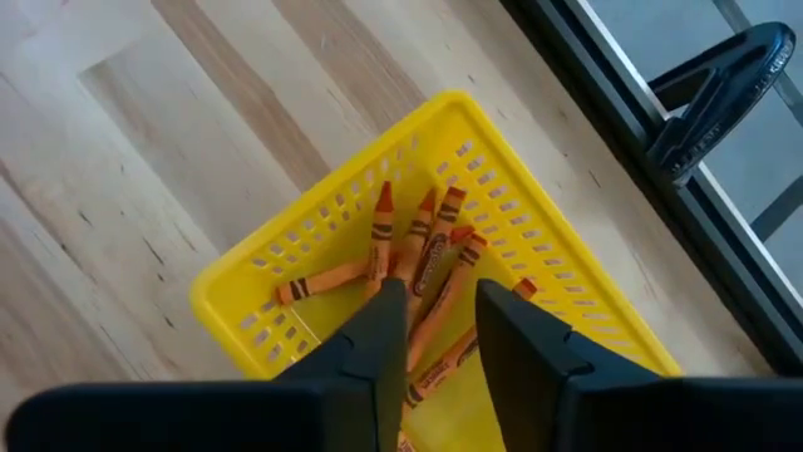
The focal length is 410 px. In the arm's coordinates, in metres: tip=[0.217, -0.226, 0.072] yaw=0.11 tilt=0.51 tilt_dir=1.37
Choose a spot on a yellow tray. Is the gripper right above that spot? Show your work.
Yellow tray: pixel (314, 271)
Spot straight below the gripper: (403, 287)
Error right in the picture ≈ -0.041 m
Error up in the picture ≈ 0.006 m
Picture right, in the arm's axes = (cos(yaw), sin(yaw)) = (cos(0.11), sin(0.11)) = (0.994, 0.110)
Picture up, in the arm's axes = (-sin(yaw), cos(yaw)) = (-0.110, 0.994)
Move = error right * picture right + error up * picture up = -0.041 * (0.994, 0.110) + 0.006 * (-0.110, 0.994) = (-0.041, 0.001) m
Goal = tip + move = (0.217, -0.226) + (-0.041, 0.001) = (0.176, -0.225) m
Distance to move = sqrt((-0.041)^2 + 0.001^2) = 0.041 m
Lined up (within 0.02 m)? 0.041 >= 0.02, so no
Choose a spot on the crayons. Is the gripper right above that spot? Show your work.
Crayons: pixel (427, 271)
Spot straight below the gripper: (403, 287)
Error right in the picture ≈ 0.008 m
Error up in the picture ≈ 0.007 m
Picture right, in the arm's axes = (cos(yaw), sin(yaw)) = (cos(0.11), sin(0.11)) = (0.994, 0.110)
Picture up, in the arm's axes = (-sin(yaw), cos(yaw)) = (-0.110, 0.994)
Move = error right * picture right + error up * picture up = 0.008 * (0.994, 0.110) + 0.007 * (-0.110, 0.994) = (0.007, 0.008) m
Goal = tip + move = (0.217, -0.226) + (0.007, 0.008) = (0.224, -0.218) m
Distance to move = sqrt(0.007^2 + 0.008^2) = 0.011 m
Lined up (within 0.02 m)? 0.011 < 0.02, so yes
